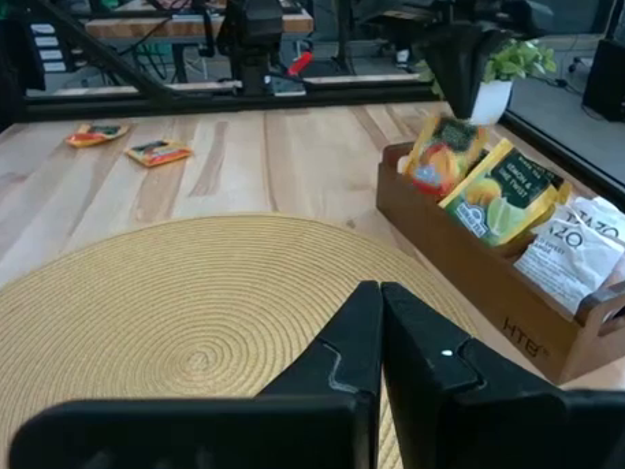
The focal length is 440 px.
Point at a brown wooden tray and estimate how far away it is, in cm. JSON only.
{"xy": [570, 343], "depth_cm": 25.8}
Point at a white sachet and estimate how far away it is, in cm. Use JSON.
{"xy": [568, 261], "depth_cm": 27.7}
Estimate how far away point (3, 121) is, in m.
0.655
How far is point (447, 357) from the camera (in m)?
0.067
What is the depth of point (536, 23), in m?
0.389
